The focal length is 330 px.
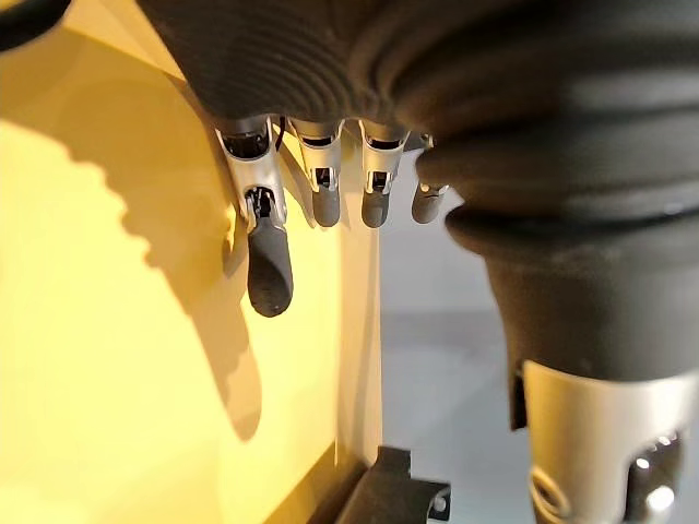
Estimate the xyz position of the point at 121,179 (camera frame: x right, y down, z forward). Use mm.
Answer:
(-60, -24, 85)

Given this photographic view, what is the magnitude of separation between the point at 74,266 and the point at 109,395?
3.1cm

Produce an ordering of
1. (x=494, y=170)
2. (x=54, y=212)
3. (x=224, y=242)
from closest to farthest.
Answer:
(x=494, y=170)
(x=54, y=212)
(x=224, y=242)

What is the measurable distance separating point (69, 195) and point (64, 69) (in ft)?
0.097

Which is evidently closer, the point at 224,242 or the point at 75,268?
the point at 75,268

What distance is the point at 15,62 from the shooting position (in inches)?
2.68

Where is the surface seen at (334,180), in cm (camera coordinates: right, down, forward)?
(-1.0, -4.3, 15.1)

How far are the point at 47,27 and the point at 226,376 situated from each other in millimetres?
100

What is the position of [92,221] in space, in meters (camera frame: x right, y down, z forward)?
(-0.063, -0.013, 0.079)

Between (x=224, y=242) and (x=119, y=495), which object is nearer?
(x=119, y=495)

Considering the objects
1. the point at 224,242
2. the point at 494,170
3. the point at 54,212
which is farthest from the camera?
the point at 224,242

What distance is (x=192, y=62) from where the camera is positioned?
7.1 cm

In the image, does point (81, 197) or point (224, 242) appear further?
point (224, 242)

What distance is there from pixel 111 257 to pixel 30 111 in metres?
0.034

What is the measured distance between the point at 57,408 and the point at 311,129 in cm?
10.2

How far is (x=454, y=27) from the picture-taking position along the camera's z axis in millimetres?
46

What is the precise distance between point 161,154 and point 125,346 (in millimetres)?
53

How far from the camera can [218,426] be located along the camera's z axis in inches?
4.17

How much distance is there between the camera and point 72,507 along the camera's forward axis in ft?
0.231

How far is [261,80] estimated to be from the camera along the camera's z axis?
0.249ft

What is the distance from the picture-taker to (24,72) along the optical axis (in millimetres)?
69

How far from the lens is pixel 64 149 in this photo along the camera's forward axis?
0.246ft

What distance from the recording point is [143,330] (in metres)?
0.087
